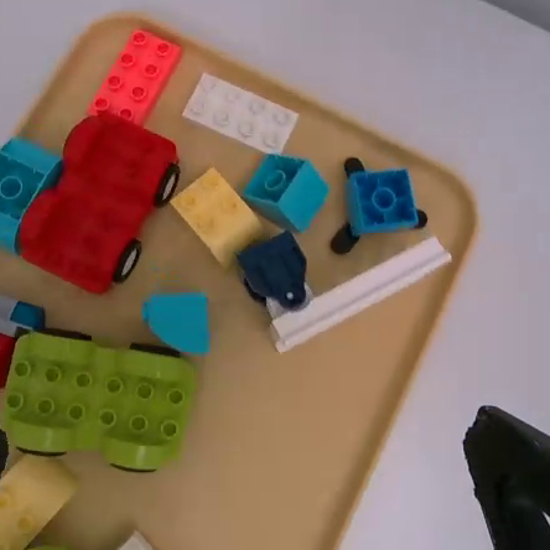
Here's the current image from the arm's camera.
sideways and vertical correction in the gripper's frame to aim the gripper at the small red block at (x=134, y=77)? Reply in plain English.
Aligning the claw with the small red block at (x=134, y=77) in the tool frame takes 6.0 cm left and 4.2 cm up.
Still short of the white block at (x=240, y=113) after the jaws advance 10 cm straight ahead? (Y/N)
Y
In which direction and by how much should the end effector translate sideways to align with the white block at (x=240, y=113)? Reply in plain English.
For the white block at (x=240, y=113): 0.5 cm right.
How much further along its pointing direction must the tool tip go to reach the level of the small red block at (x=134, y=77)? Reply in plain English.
Around 24.5 cm to go.
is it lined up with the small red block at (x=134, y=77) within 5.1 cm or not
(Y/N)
N
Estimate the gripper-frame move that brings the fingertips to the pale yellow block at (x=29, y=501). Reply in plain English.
Move 10.2 cm left, 14.3 cm down and 9.2 cm forward.
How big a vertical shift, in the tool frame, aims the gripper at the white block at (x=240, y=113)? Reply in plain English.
Looks like 2.2 cm up.
